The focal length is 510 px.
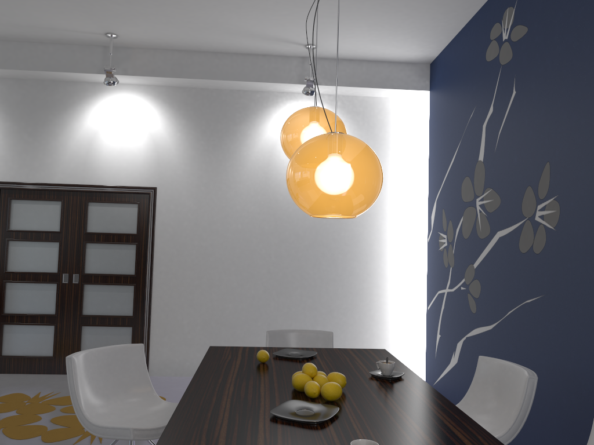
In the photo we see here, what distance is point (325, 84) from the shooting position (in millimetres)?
5571

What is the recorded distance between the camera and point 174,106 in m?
5.75

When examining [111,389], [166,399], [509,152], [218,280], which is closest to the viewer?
[111,389]

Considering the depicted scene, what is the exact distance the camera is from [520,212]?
3571 millimetres

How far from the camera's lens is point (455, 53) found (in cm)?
490

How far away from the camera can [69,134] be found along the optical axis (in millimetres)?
5653

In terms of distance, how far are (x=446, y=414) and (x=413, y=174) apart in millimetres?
4174

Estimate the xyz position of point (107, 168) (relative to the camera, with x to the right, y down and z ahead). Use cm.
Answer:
(-209, -59, 566)

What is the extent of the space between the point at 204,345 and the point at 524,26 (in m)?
4.27

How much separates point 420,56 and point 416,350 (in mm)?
3222

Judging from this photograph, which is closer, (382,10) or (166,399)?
(382,10)

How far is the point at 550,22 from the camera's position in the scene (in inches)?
129

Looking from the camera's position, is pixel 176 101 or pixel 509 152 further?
pixel 176 101

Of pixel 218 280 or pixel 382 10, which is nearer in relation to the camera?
pixel 382 10

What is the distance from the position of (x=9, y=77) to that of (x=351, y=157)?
5.29m

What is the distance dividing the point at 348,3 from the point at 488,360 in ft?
10.00

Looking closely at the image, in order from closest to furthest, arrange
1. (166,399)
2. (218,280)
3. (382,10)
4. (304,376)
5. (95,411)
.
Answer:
1. (304,376)
2. (95,411)
3. (382,10)
4. (166,399)
5. (218,280)

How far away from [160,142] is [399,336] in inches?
135

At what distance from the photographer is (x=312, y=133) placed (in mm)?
2566

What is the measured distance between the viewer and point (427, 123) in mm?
5936

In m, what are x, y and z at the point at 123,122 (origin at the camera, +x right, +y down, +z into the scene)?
(-1.92, -1.11, 5.70)

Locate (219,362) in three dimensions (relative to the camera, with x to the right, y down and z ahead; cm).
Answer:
(-42, 76, 279)

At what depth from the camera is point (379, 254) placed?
229 inches
